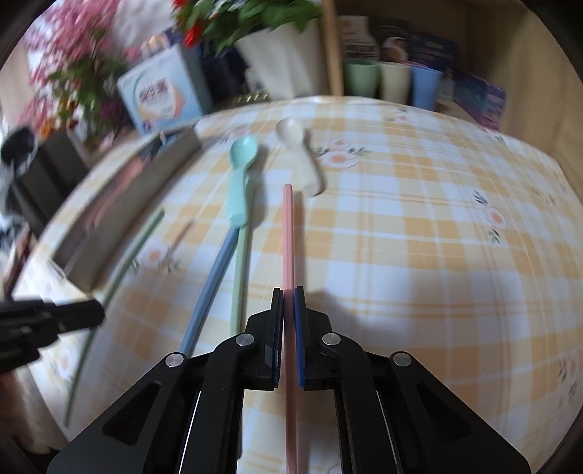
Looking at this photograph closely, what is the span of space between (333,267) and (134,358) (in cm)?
16.3

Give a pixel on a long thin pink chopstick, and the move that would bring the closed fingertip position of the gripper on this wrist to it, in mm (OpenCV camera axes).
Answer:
[288,233], offset (-1, -42, 30)

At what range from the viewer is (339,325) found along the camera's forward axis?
0.123 meters

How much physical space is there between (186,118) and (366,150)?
1.731ft

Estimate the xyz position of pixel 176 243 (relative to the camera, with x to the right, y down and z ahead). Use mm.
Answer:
(-101, 1, 188)

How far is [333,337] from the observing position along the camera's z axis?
80 mm

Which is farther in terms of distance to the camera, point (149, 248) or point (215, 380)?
point (149, 248)

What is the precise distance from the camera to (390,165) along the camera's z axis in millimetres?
212

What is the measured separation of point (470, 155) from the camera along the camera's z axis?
212mm

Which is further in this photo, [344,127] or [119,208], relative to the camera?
[344,127]

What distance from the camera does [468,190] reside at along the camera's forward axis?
0.173 meters

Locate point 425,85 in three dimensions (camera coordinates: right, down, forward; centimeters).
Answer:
(27.7, -31.5, 30.7)

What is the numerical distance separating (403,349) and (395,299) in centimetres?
3.2

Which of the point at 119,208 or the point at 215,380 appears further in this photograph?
the point at 119,208

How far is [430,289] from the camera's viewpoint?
0.124 meters

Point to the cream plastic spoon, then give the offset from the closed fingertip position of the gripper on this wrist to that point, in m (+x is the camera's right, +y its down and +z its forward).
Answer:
(301, 153), offset (0.012, -0.124, 0.081)

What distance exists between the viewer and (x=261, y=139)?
0.950ft

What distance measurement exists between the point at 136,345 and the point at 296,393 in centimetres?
12.3

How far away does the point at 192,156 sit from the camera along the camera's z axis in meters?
0.300
